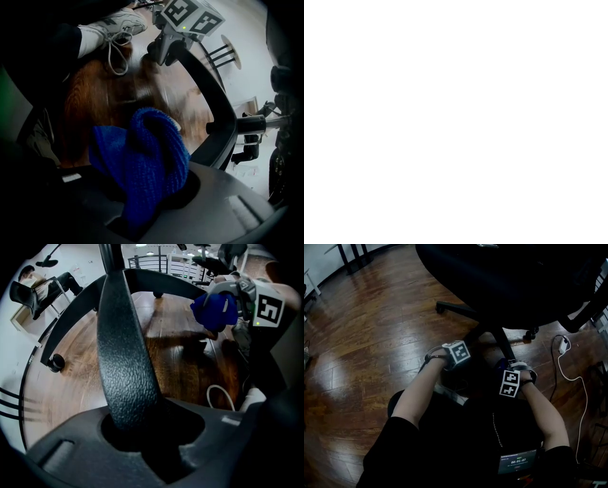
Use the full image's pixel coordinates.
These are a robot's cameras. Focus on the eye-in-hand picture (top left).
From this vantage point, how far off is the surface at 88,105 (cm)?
11.6 centimetres from the camera.

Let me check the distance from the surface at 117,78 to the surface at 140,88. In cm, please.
Best guess: 6.3 centimetres.

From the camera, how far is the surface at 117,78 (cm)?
15.1 centimetres.

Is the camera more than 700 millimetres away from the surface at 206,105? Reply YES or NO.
NO.

